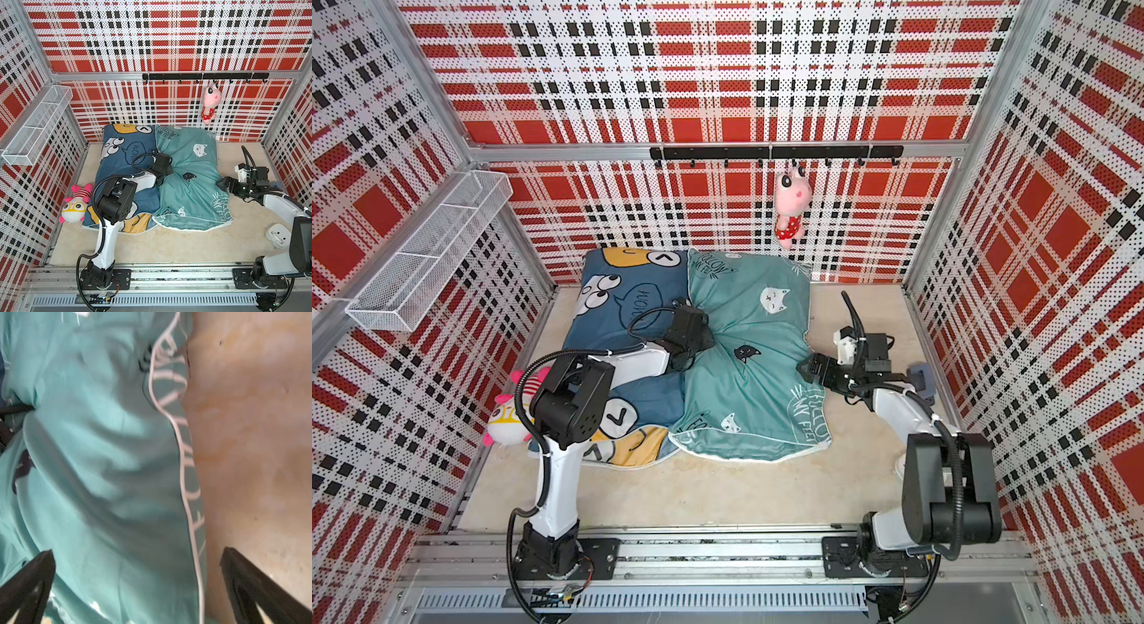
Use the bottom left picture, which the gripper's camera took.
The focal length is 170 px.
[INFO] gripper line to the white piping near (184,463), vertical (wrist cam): Up: 3.9 cm.
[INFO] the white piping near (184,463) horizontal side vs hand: Right.
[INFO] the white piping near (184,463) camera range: 11.4 cm.
